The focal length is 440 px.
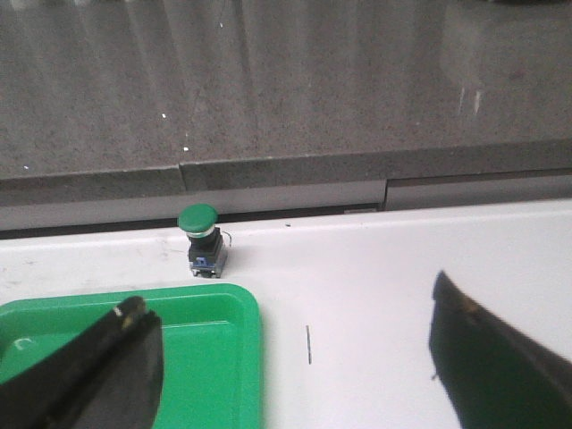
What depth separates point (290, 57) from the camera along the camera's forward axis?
2.118 ft

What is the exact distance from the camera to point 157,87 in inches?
23.34

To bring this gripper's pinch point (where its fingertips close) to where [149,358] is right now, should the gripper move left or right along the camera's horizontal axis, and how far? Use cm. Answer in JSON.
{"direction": "left", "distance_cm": 3.6}

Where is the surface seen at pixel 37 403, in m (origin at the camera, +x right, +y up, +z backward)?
(-0.038, -0.031, -0.069)

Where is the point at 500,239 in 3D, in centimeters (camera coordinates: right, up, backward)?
(23.3, -3.9, -47.7)

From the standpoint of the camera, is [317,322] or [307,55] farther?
[307,55]

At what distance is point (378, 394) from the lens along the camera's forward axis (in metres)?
0.360

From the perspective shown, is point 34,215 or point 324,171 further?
point 34,215

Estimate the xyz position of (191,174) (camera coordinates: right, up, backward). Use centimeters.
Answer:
(-9.7, 3.1, -46.8)

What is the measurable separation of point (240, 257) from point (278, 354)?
122 millimetres

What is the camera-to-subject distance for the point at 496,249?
0.467 metres

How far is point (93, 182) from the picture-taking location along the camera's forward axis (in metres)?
0.466

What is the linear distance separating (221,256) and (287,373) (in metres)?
0.139

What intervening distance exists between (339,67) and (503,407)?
579 millimetres

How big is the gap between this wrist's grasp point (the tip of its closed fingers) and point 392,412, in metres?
0.280

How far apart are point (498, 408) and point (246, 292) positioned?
1.094 ft

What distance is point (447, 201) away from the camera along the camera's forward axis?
525mm

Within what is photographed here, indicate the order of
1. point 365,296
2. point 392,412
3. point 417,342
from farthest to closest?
point 365,296 > point 417,342 > point 392,412

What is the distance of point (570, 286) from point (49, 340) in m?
0.496

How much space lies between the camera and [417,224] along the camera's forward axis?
0.501m

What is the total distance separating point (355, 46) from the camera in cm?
66.3

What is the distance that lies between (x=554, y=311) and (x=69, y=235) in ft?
1.695

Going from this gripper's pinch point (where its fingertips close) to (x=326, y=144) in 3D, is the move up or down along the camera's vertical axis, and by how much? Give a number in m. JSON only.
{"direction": "up", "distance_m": 0.096}

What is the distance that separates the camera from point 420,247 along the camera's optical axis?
0.476 meters

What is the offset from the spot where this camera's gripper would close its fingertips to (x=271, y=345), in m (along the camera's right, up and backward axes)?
(-0.014, -0.096, -0.282)

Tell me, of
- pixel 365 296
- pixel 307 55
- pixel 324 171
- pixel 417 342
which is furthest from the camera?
pixel 307 55

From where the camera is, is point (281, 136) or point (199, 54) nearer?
point (281, 136)
